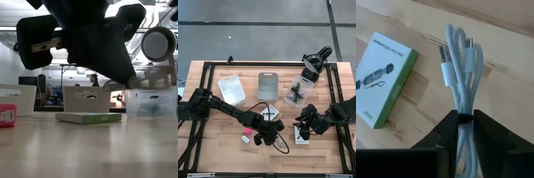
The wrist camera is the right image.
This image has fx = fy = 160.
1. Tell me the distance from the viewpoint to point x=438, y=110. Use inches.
about 7.5 in
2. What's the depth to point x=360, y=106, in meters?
about 0.231 m
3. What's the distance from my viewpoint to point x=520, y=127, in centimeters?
about 14.7 cm
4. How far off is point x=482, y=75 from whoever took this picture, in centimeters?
about 17.1 cm
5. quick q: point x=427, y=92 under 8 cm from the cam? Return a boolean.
false
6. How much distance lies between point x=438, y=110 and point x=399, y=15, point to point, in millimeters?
about 158 mm
